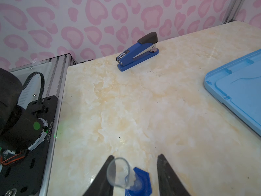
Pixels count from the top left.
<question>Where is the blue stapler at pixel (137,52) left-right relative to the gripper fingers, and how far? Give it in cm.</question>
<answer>Estimate: 1.0 centimetres right.</answer>
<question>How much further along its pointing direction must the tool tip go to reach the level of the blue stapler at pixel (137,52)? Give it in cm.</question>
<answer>Roughly 29.3 centimetres.</answer>
